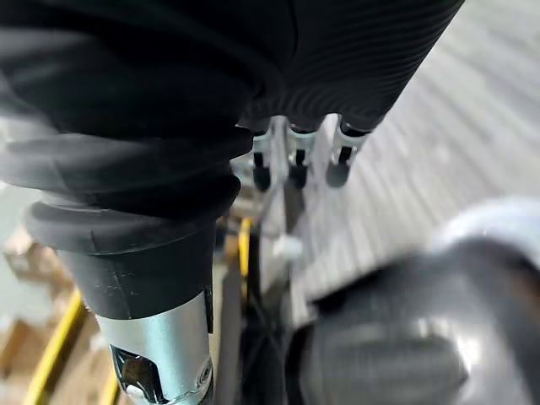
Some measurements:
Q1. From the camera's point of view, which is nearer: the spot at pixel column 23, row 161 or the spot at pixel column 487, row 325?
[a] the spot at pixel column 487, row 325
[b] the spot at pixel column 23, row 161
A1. [b] the spot at pixel column 23, row 161

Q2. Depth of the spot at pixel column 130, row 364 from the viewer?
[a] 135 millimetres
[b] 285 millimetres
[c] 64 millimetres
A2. [c] 64 millimetres

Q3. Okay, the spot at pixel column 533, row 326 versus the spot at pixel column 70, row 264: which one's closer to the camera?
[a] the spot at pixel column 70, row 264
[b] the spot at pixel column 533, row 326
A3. [a] the spot at pixel column 70, row 264

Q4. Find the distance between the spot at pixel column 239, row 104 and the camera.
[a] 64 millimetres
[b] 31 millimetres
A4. [a] 64 millimetres

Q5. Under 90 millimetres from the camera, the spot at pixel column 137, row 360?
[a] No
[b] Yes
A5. [b] Yes

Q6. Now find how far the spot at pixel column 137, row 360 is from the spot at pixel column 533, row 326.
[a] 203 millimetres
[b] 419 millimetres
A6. [a] 203 millimetres

